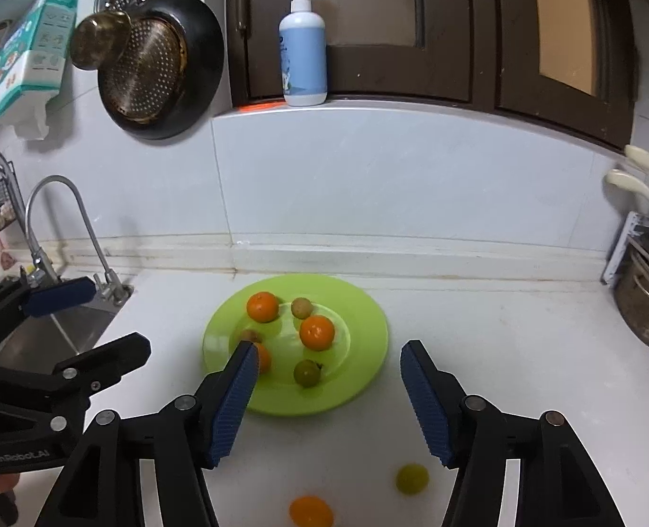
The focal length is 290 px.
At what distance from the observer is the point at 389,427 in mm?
246

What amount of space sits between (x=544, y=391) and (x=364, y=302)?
0.856 feet

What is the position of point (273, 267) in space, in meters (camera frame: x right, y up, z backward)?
(-0.080, -0.007, -0.457)

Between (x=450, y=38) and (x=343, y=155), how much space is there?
249 mm

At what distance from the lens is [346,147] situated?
354 mm

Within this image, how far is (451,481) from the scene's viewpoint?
0.190 m

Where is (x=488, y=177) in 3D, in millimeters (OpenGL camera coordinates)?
(227, 121, -348)

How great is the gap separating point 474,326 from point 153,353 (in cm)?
42.7

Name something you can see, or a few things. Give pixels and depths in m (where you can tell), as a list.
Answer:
- small yellow-green fruit (412, 477): 0.183 m
- pan (160, 69): 0.263 m
- soap bottle (303, 48): 0.288 m
- pot (648, 316)
- small orange (310, 513): 0.159 m
- white desk (515, 368): 0.282 m

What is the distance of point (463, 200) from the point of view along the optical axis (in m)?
0.375

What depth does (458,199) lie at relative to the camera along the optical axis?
375 mm

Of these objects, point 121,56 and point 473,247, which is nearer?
point 121,56

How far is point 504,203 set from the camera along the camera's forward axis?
14.42 inches

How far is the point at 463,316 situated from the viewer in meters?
0.364

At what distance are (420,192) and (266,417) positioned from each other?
0.335 meters

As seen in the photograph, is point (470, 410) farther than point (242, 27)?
No

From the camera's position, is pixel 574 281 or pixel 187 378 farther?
pixel 574 281

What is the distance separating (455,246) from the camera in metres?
0.412
